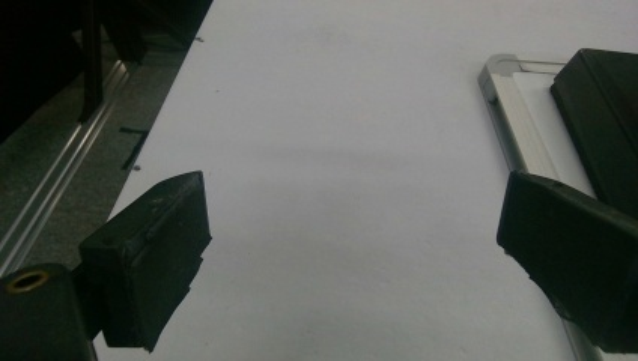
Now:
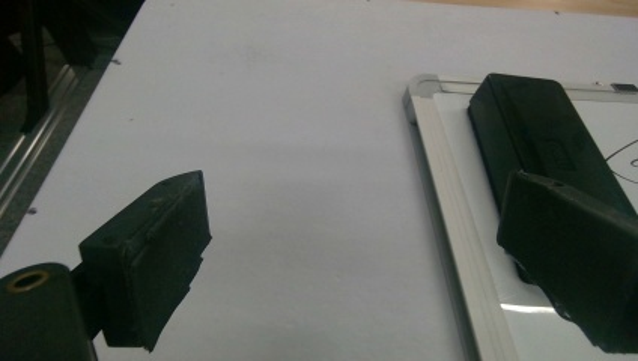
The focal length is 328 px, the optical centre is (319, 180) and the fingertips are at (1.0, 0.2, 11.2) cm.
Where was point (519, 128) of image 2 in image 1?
[618, 101]
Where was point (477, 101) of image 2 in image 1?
[564, 78]
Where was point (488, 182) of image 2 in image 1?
[578, 159]
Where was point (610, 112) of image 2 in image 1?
out of view
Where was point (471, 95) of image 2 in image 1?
[555, 73]
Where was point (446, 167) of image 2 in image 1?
[532, 142]
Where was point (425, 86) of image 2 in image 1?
[503, 65]
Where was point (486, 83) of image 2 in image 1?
[577, 58]
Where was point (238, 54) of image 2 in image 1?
[312, 35]
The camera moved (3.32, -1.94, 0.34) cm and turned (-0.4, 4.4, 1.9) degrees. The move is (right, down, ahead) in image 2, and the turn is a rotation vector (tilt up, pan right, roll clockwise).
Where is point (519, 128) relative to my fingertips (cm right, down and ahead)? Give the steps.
Match in image 1: (618, 101)
Lens distortion: small
Without the rotation = (618, 101) rotated by (0.4, -4.4, -1.9) degrees = (573, 95)
Shift in x = 573 - 519 = 54 px
Pixels from centre = 573 - 319 = 254 px
Depth = (focal length × move right - pixels from centre × move ahead) / shift = (328 × 3.32 - 254 × 0.34) / 54 = (1088.96 - 86.36) / 54 = 1002.6 / 54 = 18.6 cm
Right of the camera = (x - centre x) × depth / focal length = (519 - 319) × 18.6 / 328 = 11.3 cm
Down from the camera = (y - centre y) × depth / focal length = (128 - 180) × 18.6 / 328 = -2.9 cm
From the fingertips = (right, down, depth) - fingertips = (11.3, -2.9, 18.6) - (1.0, 0.2, 11.2) = (10.3, -3.1, 7.4) cm
Would closing now pinch that exact spot? no
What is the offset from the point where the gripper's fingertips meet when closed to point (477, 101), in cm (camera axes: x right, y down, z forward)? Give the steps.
Match in image 1: (564, 78)
Lens distortion: small
Without the rotation = (564, 78) rotated by (0.4, -4.4, -1.9) degrees = (524, 74)
Shift in x = 524 - 477 = 47 px
Pixels from centre = 524 - 319 = 205 px
Depth = (focal length × move right - pixels from centre × move ahead) / shift = (328 × 3.32 - 205 × 0.34) / 47 = (1088.96 - 69.7) / 47 = 1019.26 / 47 = 21.7 cm
Right of the camera ≈ 10.6 cm
Down from the camera ≈ -5.3 cm
From the fingertips = (right, down, depth) - fingertips = (10.6, -5.3, 21.7) - (1.0, 0.2, 11.2) = (9.6, -5.5, 10.5) cm
Would closing now pinch that exact spot? no
